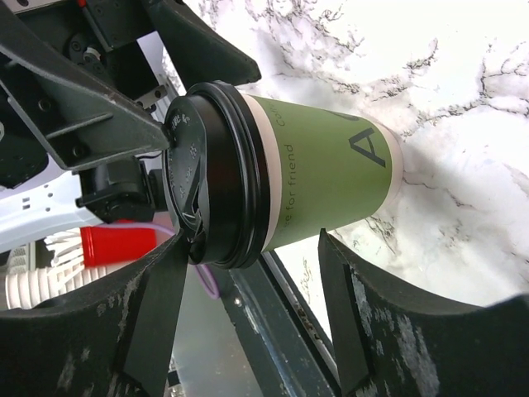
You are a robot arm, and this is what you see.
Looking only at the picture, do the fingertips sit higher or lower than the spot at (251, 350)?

higher

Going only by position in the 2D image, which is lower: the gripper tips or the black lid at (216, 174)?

the gripper tips

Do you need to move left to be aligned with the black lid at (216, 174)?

yep

